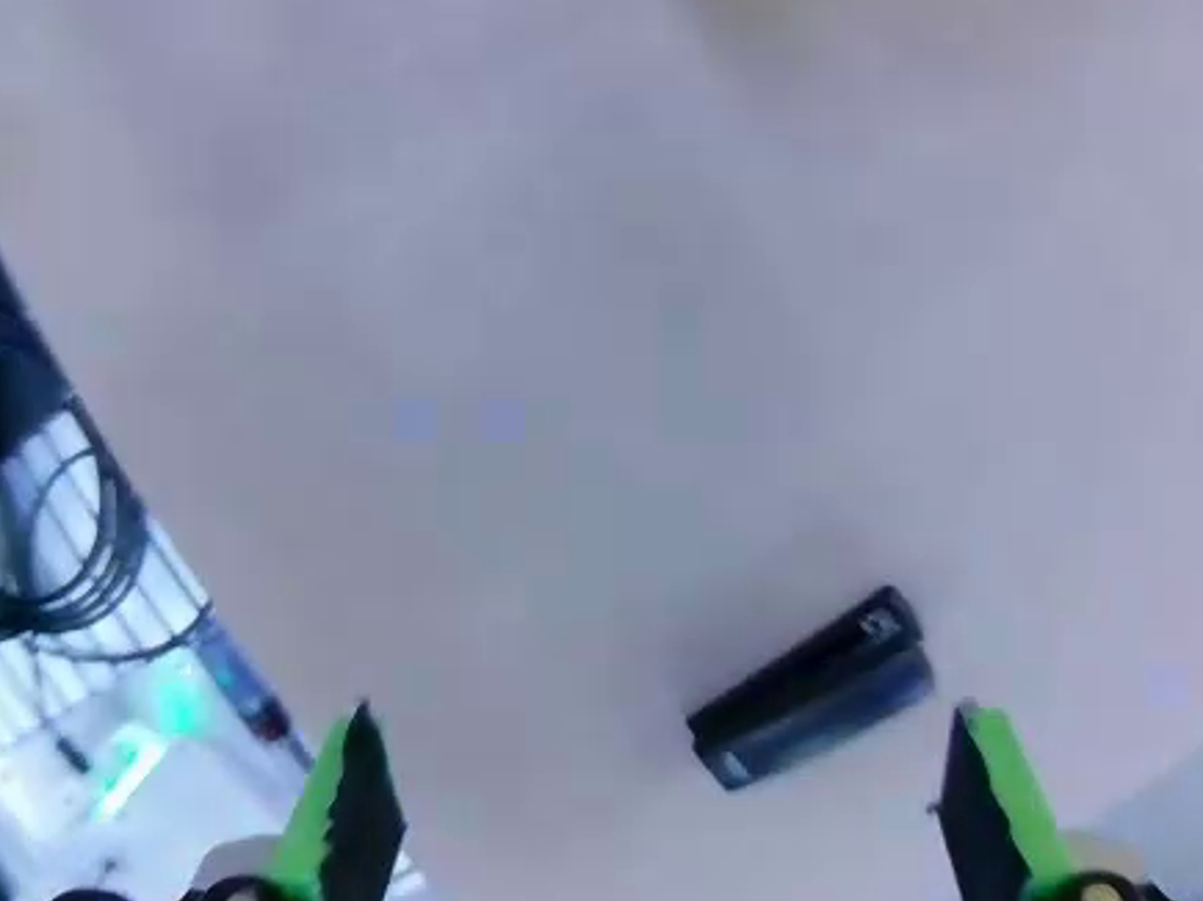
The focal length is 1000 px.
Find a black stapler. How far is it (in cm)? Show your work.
Location: (811, 689)
Opposite edges: (712, 769), (919, 631)
Span in pixels = √((919 - 712)² + (769 - 631)²) = 249 px
Actual span ≈ 11.2 cm
Distance from the camera = focal length × actual span / span in pixels = 1000 × 11.2 / 249 = 45.0 cm
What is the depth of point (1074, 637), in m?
0.473
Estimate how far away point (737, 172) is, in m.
0.419
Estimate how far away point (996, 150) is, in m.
0.420
